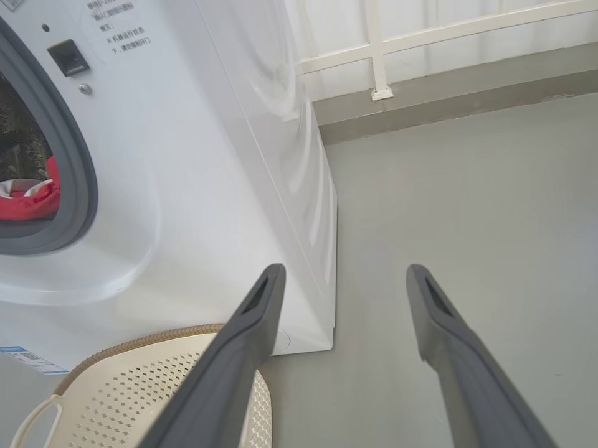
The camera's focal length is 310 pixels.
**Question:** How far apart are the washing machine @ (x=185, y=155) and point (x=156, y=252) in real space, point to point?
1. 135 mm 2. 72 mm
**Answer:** 1

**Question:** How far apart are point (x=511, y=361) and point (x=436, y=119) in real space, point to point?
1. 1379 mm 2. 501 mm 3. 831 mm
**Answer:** 3

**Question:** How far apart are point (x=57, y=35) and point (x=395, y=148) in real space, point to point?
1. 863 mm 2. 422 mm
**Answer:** 1

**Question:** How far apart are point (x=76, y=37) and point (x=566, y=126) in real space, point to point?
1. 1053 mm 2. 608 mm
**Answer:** 1

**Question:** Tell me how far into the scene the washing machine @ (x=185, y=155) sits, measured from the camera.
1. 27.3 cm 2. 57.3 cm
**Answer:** 1

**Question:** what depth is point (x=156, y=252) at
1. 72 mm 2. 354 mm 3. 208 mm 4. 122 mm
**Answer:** 2

